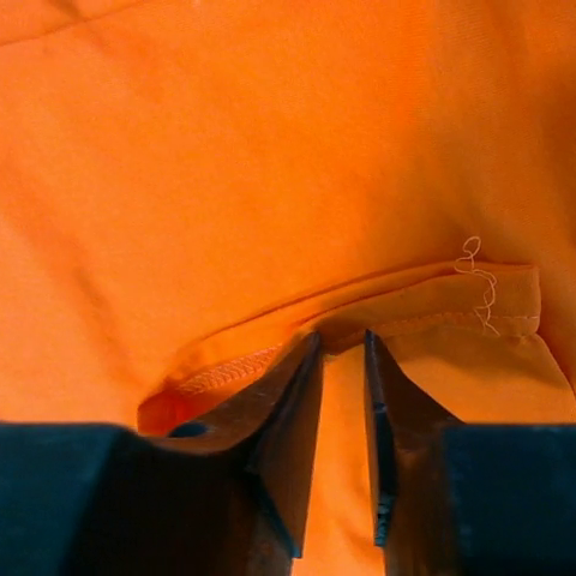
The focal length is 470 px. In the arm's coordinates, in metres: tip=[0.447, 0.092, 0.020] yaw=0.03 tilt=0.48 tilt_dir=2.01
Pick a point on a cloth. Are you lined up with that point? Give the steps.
Cloth: pixel (207, 180)
Where the gripper would land: (343, 340)
Offset right in the image ≈ -0.040 m
Offset up in the image ≈ 0.049 m
Image right, in the arm's axes = (cos(yaw), sin(yaw)) = (cos(0.03), sin(0.03)) = (1.000, 0.030)
Image up, in the arm's axes = (-sin(yaw), cos(yaw)) = (-0.030, 1.000)
Move = offset right × image right + offset up × image up = -0.040 × (1.000, 0.030) + 0.049 × (-0.030, 1.000) = (-0.041, 0.048) m
New position = tip + move = (0.447, 0.092) + (-0.041, 0.048) = (0.406, 0.140) m
Length of the move = √((-0.041)² + 0.048²) = 0.063 m
Lined up (within 0.02 m)? 0.063 ≥ 0.02, so no
